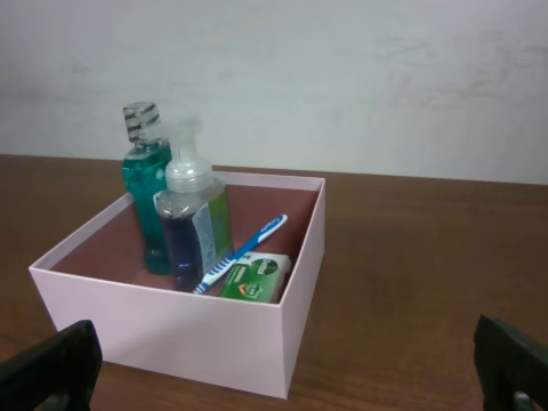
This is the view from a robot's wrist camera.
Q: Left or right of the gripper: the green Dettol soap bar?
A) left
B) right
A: A) left
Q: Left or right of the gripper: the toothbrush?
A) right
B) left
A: B) left
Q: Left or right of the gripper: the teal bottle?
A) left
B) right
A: A) left
